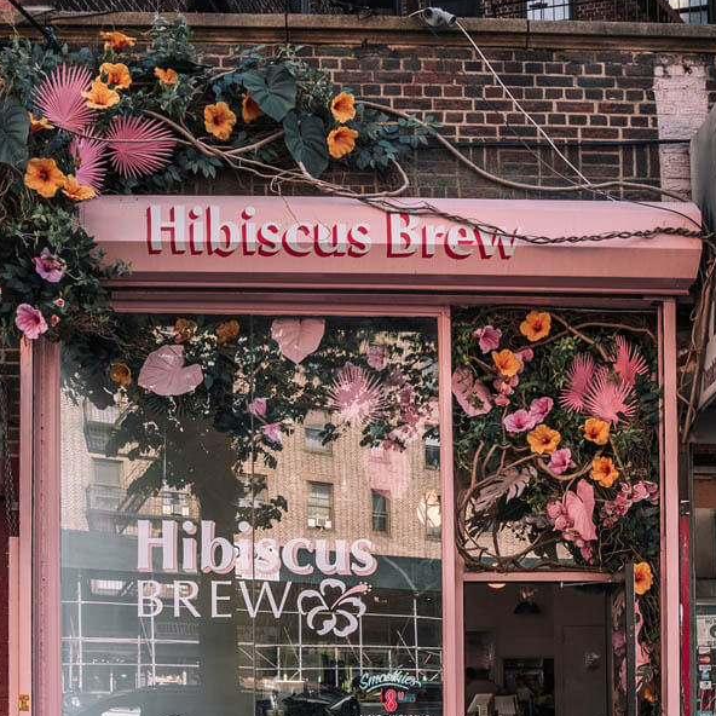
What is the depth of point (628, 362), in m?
6.703
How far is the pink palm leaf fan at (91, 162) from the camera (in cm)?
610.5
